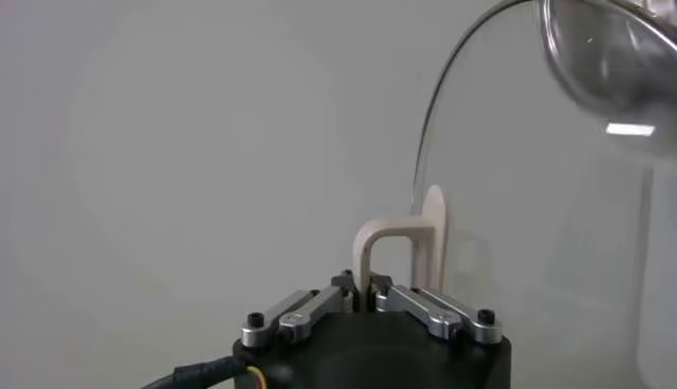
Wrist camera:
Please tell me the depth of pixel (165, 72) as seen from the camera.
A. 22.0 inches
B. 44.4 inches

A.

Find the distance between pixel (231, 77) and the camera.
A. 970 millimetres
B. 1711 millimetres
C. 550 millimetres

C.

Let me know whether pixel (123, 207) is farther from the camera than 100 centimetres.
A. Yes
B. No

B.

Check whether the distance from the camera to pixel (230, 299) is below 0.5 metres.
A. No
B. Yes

A.

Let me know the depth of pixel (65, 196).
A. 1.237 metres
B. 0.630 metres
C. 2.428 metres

B.

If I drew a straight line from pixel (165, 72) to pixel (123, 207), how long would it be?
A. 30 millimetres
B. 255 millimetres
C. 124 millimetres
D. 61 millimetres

B.

